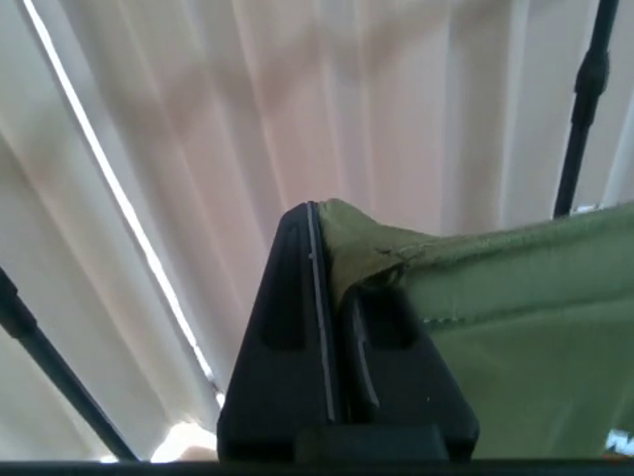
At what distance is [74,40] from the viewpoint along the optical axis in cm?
49.1

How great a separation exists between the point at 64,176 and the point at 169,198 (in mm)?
150

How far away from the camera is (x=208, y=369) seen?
850 mm

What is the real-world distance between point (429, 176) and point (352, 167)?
169mm

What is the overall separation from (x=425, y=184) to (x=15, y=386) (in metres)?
0.829

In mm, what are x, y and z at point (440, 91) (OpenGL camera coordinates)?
(206, 245, -730)

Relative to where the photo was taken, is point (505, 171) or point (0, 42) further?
point (505, 171)

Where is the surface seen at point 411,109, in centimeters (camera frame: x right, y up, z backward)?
(15.9, 21.9, -73.7)

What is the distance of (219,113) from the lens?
60.2 cm

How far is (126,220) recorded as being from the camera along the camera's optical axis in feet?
2.056

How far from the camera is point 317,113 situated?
2.186ft

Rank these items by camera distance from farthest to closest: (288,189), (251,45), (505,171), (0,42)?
(505,171) → (288,189) → (251,45) → (0,42)

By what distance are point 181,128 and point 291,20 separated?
21.6cm

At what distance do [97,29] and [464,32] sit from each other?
55.2 centimetres

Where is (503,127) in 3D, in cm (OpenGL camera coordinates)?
(35.5, 21.1, -83.8)

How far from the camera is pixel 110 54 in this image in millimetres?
525

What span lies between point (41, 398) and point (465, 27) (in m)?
0.978

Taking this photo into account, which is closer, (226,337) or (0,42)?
(0,42)

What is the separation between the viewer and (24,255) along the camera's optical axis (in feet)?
1.968

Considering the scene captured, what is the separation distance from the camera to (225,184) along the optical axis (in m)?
0.669

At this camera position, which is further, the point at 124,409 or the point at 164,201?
the point at 124,409

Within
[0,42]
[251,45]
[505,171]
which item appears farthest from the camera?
[505,171]

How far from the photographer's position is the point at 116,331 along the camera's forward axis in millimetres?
757
